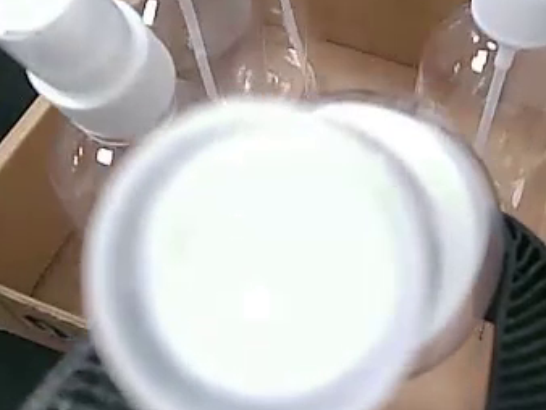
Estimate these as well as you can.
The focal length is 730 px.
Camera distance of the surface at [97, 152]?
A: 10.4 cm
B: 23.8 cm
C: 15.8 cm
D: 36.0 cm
C
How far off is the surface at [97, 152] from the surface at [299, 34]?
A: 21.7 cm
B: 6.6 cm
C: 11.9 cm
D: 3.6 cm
C
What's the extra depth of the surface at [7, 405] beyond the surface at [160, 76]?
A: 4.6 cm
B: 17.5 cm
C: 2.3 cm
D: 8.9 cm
D
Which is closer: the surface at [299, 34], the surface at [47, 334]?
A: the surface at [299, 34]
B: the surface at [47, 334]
B
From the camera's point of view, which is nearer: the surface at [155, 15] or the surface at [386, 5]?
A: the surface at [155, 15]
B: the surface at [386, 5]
A
